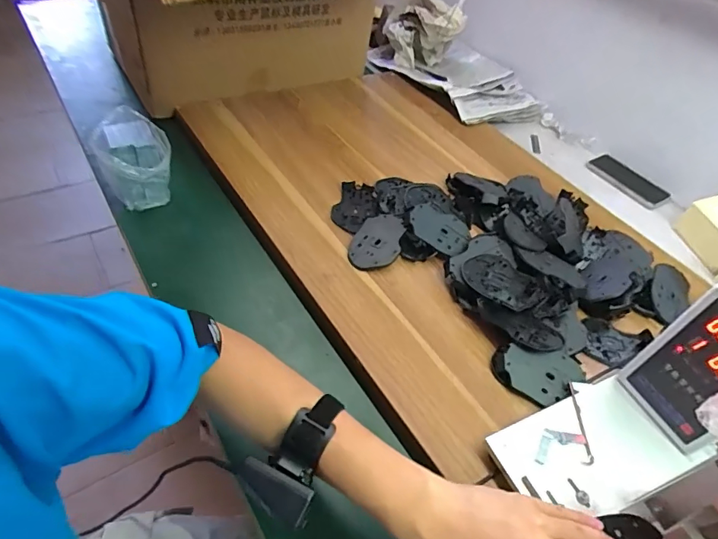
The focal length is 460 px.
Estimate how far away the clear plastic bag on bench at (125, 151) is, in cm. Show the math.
Edge pixels: (130, 107), (130, 210)
Physical size ~ 16.1 cm
Apparent size = 210 - 107 = 103 px
Distance from the camera = focal length * physical size / apparent size = 460 * 16.1 / 103 = 71.9 cm
